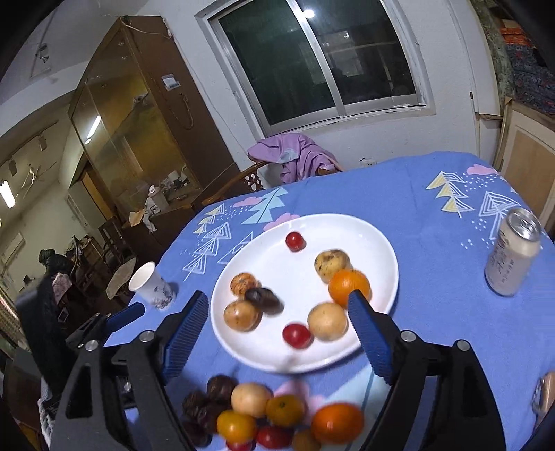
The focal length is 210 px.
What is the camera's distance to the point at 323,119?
3.982 ft

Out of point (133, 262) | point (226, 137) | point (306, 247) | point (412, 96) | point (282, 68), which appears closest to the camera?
point (306, 247)

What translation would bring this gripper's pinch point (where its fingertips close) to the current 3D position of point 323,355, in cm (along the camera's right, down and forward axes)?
(4.5, 8.4, 6.2)

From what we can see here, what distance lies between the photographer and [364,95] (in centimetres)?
102.3

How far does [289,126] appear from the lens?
1.32 metres

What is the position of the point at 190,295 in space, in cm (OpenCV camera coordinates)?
(-17.2, 11.3, 38.1)

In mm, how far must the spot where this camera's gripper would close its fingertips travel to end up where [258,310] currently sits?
170

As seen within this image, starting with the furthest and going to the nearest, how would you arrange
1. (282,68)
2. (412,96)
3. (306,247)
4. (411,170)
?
(282,68)
(412,96)
(411,170)
(306,247)

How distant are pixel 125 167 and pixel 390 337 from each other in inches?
72.79

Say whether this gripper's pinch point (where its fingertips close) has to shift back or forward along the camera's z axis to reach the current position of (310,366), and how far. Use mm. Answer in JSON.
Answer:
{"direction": "forward", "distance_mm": 41}

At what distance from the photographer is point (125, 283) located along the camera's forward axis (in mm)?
1359

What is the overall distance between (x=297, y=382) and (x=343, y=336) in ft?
0.24

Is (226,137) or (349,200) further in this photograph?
(226,137)

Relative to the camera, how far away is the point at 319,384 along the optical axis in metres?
0.18

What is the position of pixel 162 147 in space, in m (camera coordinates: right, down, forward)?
(-0.717, -0.553, 1.094)

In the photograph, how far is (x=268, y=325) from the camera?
0.26 m

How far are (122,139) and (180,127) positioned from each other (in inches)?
22.99

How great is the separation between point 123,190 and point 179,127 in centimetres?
95.7

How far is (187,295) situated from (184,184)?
50.43 inches

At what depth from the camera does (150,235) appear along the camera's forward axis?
54.65 inches

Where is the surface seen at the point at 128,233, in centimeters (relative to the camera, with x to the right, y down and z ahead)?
(-127.1, -2.8, 148.1)

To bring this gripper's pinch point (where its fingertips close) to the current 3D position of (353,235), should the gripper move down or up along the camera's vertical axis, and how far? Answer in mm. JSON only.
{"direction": "up", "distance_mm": 39}

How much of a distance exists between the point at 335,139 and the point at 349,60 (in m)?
0.54

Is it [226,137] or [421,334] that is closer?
[421,334]

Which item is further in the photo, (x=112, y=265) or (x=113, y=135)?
(x=112, y=265)

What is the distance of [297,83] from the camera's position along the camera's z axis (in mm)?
1109

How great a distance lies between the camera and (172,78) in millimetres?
907
